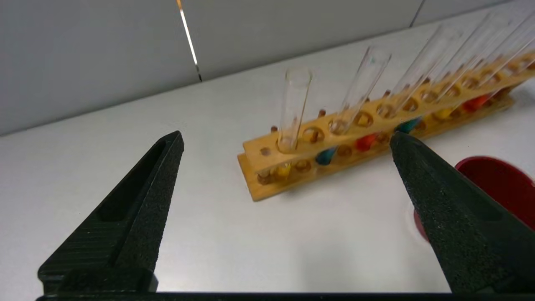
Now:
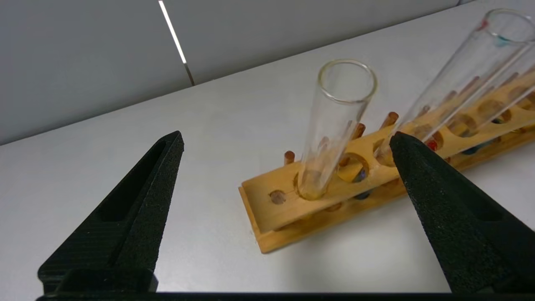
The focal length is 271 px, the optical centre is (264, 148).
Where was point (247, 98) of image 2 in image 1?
[244, 92]
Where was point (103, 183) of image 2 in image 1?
[133, 152]
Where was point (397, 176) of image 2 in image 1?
[342, 141]
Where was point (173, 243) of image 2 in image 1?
[189, 195]
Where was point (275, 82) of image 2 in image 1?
[266, 81]
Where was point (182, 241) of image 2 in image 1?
[196, 193]
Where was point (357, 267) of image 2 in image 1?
[320, 211]
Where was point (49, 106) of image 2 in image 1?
[90, 94]
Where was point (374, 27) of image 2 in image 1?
[346, 41]
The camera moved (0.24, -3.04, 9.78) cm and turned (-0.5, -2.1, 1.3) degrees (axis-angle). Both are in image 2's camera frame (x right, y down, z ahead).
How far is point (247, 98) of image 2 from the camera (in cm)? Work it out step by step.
In image 1: (244, 92)
Lens distortion: small
Corrected for the turn = (244, 92) rotated by (0.5, 2.1, -1.3) degrees = (253, 90)
Disparity in y = 90 − 98 = -8 px, too small to triangulate
Estimated depth ≈ 33.3 cm
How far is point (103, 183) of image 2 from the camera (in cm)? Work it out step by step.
In image 1: (133, 152)
Lens distortion: small
Corrected for the turn = (133, 152) rotated by (0.5, 2.1, -1.3) degrees = (145, 152)
Disparity in x = 145 − 103 = 42 px
Pixels from centre = 145 − 264 = -119 px
Depth = (focal length × move right − pixels from centre × move ahead) ÷ disparity = (271 × 0.24 − (-119) × 9.78) ÷ 42 = (65.04 − (-1163.82)) ÷ 42 = 1228.86 ÷ 42 = 29.3 cm
